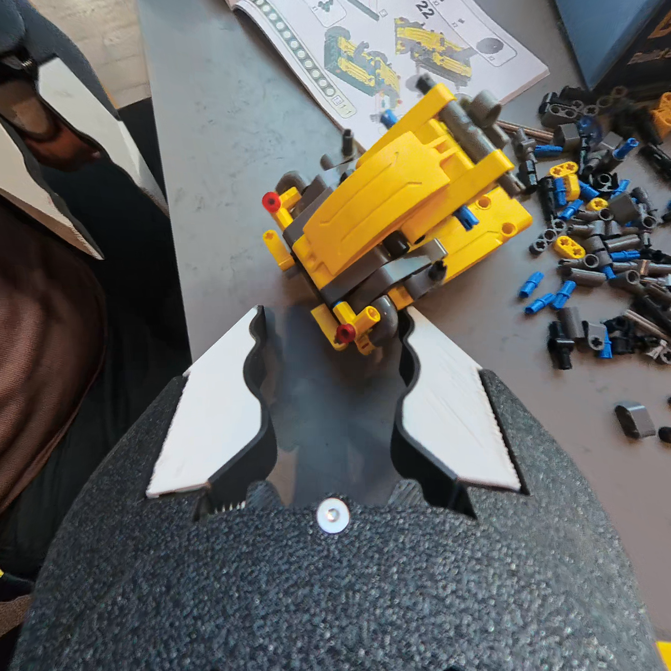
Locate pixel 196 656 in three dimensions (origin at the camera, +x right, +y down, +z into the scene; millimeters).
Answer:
(-18, 42, 37)

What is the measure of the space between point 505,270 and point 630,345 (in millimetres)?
67

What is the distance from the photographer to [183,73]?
0.196m

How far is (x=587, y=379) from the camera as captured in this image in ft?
0.458

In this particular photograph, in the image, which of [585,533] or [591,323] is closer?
[585,533]

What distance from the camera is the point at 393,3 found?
18.7 cm

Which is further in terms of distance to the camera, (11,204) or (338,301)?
(11,204)

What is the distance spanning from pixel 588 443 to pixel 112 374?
0.352 metres

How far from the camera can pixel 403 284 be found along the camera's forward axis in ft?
0.365

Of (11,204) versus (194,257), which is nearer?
(194,257)

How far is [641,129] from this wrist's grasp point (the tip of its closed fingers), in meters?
0.204

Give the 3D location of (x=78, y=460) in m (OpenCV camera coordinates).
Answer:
(-0.209, 0.102, 0.229)

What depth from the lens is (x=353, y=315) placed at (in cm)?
11.2

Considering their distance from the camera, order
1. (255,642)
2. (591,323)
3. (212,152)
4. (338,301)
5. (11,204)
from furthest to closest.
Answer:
(11,204) > (212,152) > (591,323) > (338,301) > (255,642)

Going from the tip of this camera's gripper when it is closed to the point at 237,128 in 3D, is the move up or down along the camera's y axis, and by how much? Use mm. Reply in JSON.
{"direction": "up", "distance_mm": 121}

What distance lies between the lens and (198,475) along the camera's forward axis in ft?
0.203

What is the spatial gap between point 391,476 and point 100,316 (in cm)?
30.2

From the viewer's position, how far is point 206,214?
0.173m

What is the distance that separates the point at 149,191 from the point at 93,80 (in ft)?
0.227

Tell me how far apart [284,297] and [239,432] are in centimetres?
9.9

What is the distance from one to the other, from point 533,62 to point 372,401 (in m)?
0.233

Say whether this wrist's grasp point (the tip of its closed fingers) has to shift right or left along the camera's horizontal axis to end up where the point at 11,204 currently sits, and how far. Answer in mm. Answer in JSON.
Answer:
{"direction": "left", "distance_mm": 267}

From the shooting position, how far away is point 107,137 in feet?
0.618

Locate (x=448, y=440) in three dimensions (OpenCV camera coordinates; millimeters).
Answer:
(28, 26, 70)

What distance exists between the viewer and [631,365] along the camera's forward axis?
0.139 meters

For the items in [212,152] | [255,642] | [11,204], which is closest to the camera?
[255,642]

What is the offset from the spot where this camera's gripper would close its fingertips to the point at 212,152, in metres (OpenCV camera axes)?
(-0.079, -0.104, 0.029)
